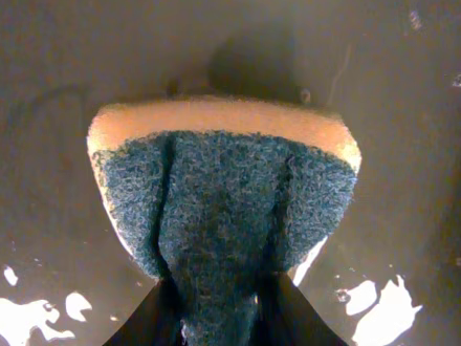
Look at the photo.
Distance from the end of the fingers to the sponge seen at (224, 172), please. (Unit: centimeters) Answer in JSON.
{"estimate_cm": 3.7}
